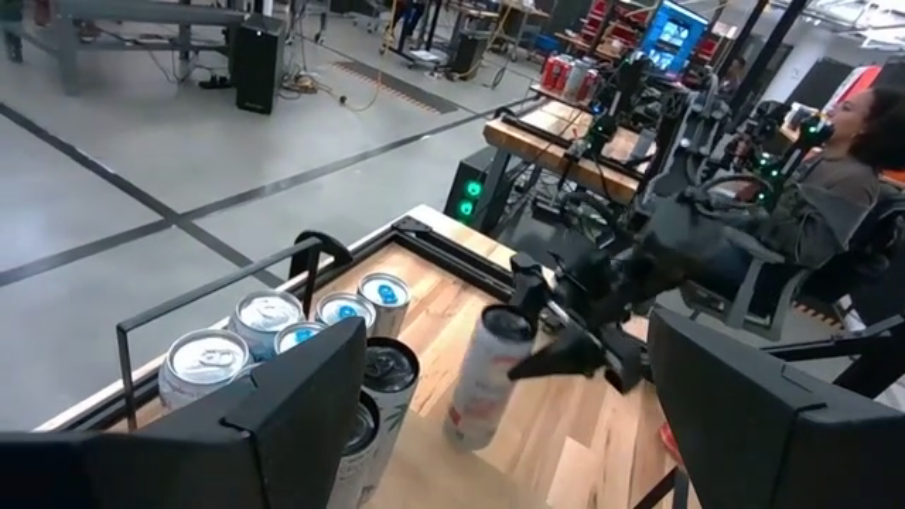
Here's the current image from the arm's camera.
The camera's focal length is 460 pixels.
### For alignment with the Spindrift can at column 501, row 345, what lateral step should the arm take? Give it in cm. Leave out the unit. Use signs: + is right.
3

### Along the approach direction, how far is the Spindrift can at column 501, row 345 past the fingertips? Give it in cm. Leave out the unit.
27

